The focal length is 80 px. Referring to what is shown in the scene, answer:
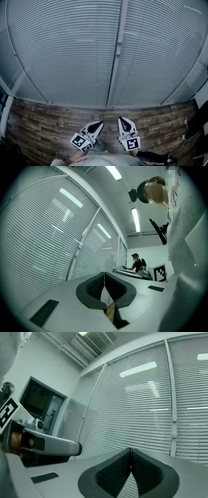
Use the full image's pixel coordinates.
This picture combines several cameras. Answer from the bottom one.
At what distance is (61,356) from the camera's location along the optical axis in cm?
225.7

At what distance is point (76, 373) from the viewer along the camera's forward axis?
2.622m

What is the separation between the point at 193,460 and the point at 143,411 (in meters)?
0.509

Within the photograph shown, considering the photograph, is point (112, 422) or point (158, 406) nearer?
point (158, 406)

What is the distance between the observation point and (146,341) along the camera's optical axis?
0.888m

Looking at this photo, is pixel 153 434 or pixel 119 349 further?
pixel 119 349

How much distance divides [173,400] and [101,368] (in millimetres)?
1547

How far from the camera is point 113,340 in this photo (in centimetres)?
197.5

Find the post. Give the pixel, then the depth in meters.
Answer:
(173, 425), 0.408 meters

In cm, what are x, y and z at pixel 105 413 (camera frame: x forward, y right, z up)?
(99.3, 1.5, 2.2)

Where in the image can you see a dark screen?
(41,403)

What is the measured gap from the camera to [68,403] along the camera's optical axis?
218.3cm

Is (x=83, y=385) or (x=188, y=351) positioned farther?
(x=83, y=385)

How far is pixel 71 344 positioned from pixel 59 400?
177.6 centimetres

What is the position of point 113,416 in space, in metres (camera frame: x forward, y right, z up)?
(0.881, 0.094, -0.021)

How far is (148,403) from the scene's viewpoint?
0.626 m

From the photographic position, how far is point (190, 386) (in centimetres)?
36.5

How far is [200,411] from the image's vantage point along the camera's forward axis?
0.291m

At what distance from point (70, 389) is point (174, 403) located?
107.06 inches
